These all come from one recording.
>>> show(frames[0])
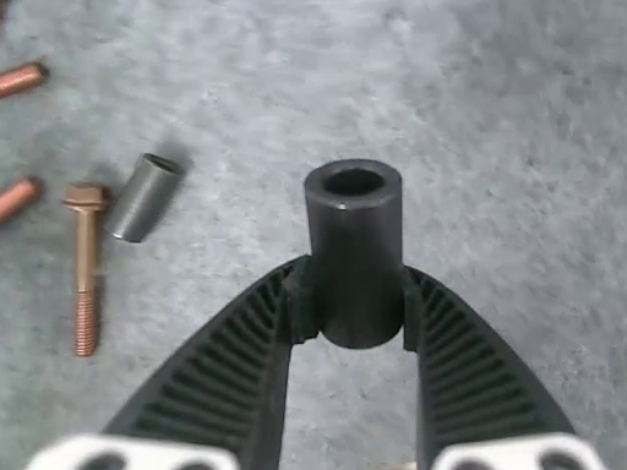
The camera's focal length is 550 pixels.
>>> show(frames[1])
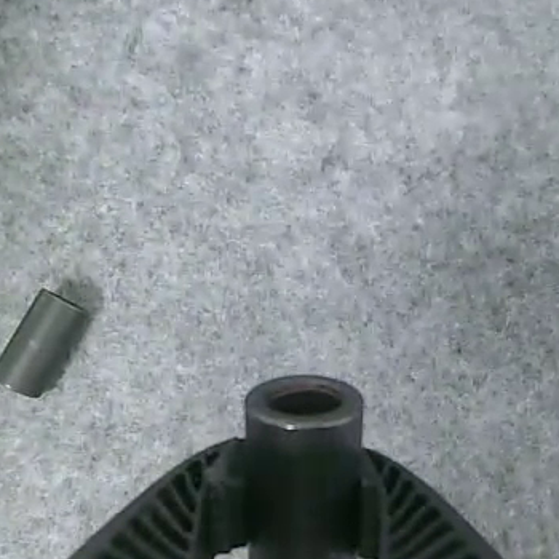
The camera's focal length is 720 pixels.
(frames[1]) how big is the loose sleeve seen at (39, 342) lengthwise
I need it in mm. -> 35 mm.
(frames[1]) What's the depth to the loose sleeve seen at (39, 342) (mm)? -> 241 mm.
